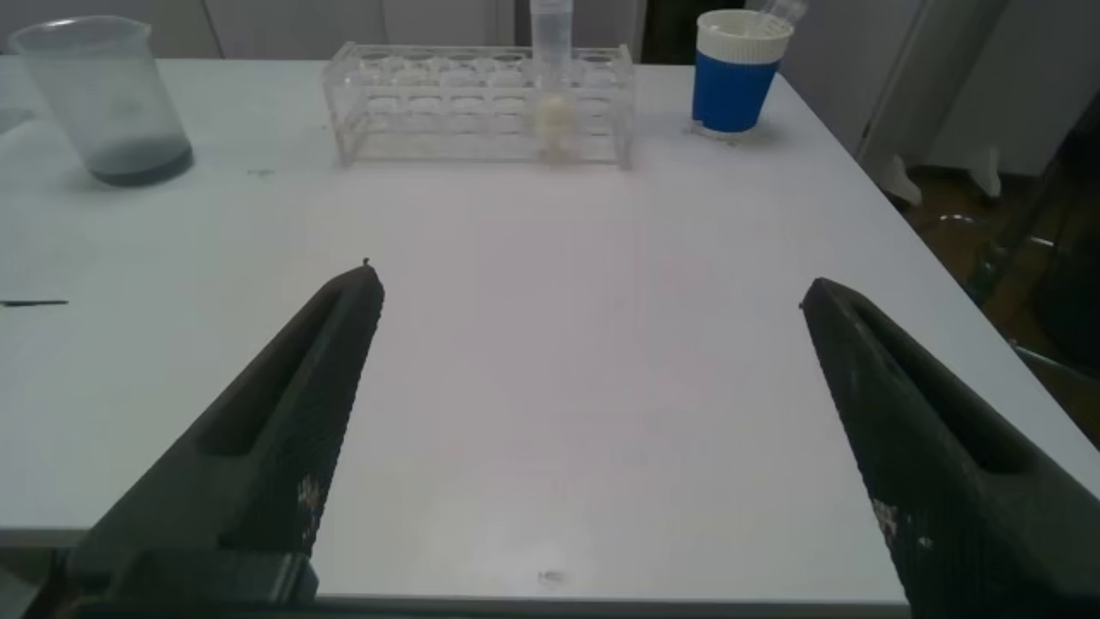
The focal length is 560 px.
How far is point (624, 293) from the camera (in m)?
0.34
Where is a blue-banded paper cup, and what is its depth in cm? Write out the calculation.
Position in the image: (743, 40)
Edges: (696, 71), (772, 76)
Apparent span = sqrt((772 - 696)^2 + (76 - 71)^2) = 76 px
Real span ≈ 6.1 cm
Depth = focal length * real span / apparent span = 560 * 6.1 / 76 = 44.9 cm
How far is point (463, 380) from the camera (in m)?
0.29
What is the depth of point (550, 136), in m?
0.45
